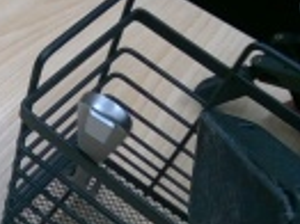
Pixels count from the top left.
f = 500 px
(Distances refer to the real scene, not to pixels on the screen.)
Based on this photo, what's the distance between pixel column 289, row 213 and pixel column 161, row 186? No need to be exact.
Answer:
25 centimetres
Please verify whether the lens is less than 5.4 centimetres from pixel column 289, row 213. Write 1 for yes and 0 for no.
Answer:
0
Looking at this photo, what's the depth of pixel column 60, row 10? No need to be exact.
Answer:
42 centimetres
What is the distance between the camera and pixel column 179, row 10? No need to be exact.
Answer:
47 centimetres
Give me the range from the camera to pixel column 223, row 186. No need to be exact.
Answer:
10 centimetres
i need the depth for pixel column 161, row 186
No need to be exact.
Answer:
33 centimetres
